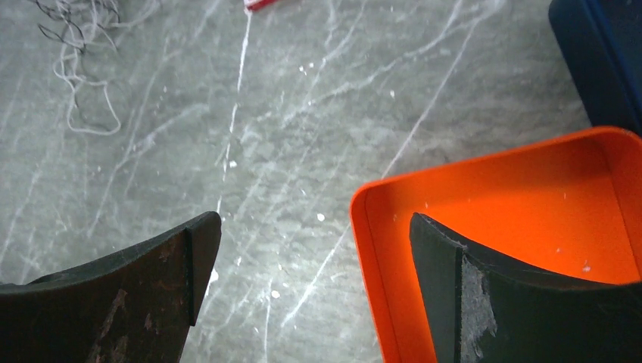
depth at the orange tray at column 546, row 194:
25.0 cm
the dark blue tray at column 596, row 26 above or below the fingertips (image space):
Above
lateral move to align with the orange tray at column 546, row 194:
17.4 cm right
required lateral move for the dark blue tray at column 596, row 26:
Right
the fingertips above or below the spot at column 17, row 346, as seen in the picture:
Above
